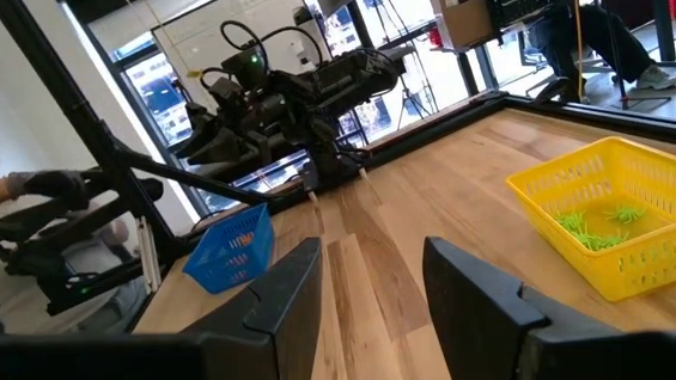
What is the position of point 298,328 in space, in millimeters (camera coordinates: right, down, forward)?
(-7, 26, 72)

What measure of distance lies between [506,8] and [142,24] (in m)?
2.820

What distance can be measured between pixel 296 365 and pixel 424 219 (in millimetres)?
448

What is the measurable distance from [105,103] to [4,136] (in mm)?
753

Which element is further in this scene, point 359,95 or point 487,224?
point 359,95

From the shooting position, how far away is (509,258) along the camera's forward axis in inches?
14.54

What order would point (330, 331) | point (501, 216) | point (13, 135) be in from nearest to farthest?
point (330, 331) → point (501, 216) → point (13, 135)

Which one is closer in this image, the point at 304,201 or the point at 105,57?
the point at 304,201

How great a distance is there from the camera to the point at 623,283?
0.867 feet

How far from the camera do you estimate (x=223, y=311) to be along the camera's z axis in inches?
2.55

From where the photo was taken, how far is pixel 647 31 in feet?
9.807

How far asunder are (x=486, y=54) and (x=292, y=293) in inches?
151.04

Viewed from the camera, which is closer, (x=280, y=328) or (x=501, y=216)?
(x=280, y=328)

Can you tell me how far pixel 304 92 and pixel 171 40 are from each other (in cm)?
236.7

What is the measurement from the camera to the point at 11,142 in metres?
2.497

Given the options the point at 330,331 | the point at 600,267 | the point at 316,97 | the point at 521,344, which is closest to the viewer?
the point at 521,344

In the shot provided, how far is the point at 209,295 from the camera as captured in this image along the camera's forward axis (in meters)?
0.573

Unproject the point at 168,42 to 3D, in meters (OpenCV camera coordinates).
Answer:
(-1.153, -1.004, 2.630)

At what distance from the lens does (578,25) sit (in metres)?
2.301

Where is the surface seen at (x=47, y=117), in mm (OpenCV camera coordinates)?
(-2016, -503, 2690)

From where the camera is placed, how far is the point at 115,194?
2.512 feet

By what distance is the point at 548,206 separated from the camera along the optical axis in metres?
0.385

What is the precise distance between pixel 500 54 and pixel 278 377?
153.84 inches
